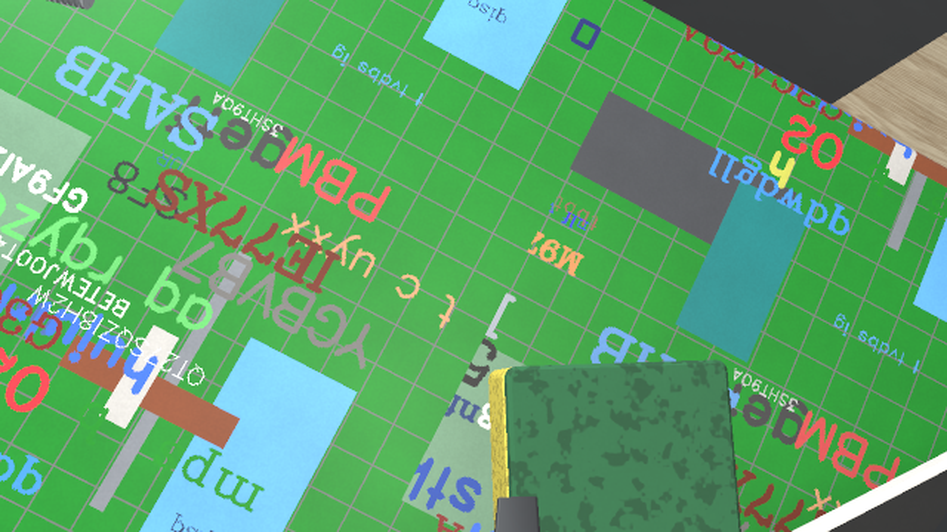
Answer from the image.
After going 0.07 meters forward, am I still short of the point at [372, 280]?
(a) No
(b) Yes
(b) Yes
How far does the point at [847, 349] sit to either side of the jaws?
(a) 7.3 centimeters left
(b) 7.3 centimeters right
(b) 7.3 centimeters right
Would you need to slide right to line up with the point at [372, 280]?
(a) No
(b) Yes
(a) No
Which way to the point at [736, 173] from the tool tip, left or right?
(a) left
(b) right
(b) right
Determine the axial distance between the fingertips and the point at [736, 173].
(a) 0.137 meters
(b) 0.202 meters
(a) 0.137 meters
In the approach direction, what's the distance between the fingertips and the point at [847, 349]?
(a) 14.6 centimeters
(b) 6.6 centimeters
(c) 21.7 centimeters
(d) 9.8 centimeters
(d) 9.8 centimeters
